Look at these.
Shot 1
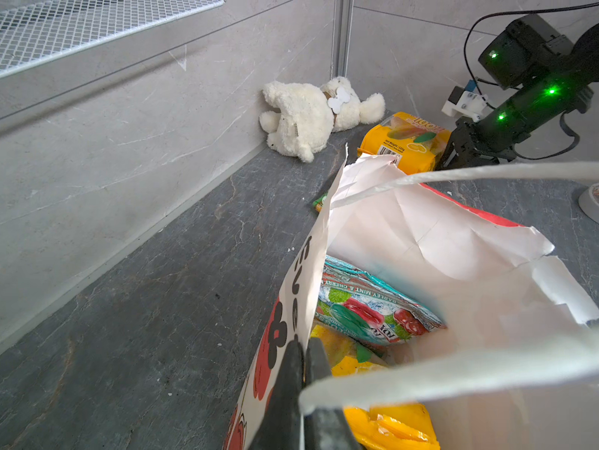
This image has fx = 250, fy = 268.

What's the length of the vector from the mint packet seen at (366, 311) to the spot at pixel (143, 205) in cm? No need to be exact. My estimate is 41cm.
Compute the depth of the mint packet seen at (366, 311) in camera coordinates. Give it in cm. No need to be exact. The depth is 26cm.
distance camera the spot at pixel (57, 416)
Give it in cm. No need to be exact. 32cm or so.
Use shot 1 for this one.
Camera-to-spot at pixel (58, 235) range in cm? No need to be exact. 37cm from the camera.
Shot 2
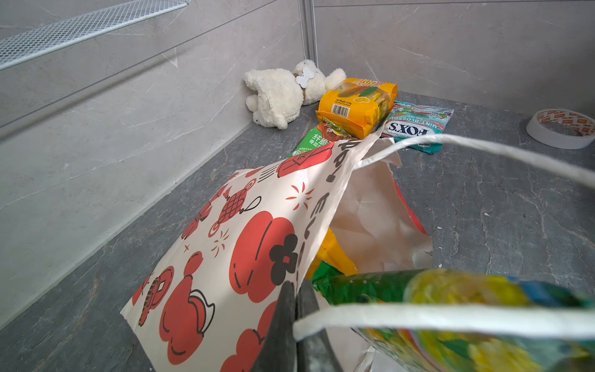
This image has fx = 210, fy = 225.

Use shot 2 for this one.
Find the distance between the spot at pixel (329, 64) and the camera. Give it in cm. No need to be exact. Its depth is about 75cm.
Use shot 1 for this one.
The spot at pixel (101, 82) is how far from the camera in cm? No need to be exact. Around 32cm.
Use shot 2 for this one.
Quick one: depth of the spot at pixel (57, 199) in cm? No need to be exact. It's roughly 36cm from the lens.
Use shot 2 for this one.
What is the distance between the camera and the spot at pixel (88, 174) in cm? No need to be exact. I'd estimate 38cm.
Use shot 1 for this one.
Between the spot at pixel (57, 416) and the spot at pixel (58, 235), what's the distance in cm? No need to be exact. It comes to 21cm.
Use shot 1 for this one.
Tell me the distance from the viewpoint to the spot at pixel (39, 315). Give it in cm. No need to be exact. Estimated at 38cm.
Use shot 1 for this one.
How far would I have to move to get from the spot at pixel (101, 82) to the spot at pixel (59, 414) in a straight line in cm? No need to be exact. 38cm
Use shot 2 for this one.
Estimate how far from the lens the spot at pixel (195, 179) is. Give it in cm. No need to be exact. Roughly 49cm.
